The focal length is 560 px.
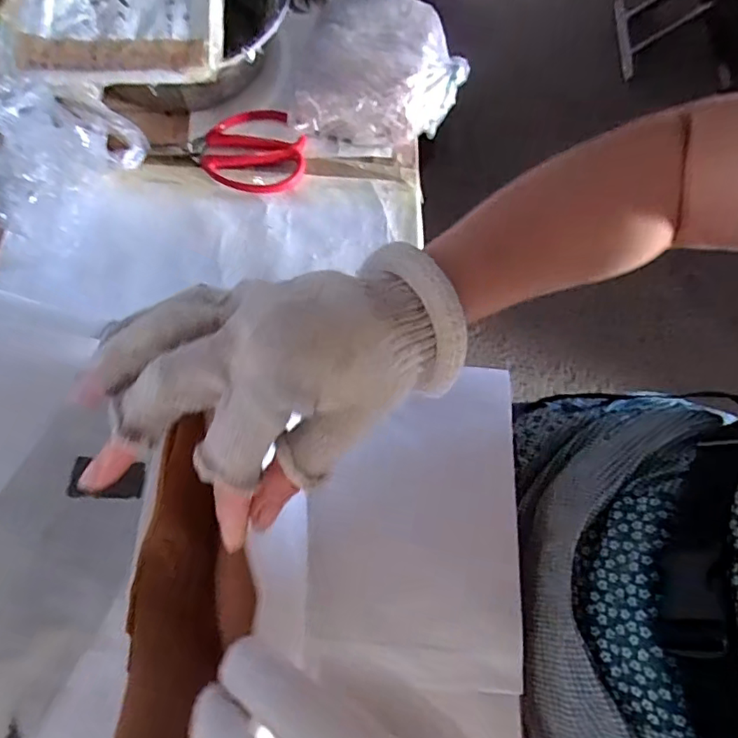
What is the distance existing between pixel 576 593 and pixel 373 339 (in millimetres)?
229

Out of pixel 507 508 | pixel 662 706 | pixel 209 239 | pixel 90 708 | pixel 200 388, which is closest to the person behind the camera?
pixel 200 388

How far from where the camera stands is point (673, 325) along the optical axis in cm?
121.1

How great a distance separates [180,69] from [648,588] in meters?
0.503

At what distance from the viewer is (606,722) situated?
12.61 inches

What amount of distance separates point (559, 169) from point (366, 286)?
14.0cm

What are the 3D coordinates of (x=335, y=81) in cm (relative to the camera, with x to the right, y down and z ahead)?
(-3.0, -25.0, 48.8)

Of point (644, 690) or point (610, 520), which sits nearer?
point (644, 690)

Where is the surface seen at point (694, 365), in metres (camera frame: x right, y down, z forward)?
(0.728, -0.008, 1.275)

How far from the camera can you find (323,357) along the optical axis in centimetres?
22.3

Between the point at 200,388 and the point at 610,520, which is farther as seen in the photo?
the point at 610,520

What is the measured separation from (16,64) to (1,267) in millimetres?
162

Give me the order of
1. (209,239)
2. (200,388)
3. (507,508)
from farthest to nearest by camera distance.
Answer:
1. (209,239)
2. (507,508)
3. (200,388)

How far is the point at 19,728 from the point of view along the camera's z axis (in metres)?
0.318

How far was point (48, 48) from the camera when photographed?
0.449 m

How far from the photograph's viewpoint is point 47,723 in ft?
1.058

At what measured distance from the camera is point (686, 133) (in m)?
0.298

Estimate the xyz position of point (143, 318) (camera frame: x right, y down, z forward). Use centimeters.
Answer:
(-9.7, -2.2, 23.9)

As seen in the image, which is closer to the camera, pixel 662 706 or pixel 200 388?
pixel 200 388

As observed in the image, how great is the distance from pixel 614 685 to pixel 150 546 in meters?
0.268

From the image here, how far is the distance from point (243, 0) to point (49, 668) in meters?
0.608

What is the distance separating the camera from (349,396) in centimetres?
23.0

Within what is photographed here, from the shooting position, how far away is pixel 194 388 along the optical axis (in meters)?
0.226
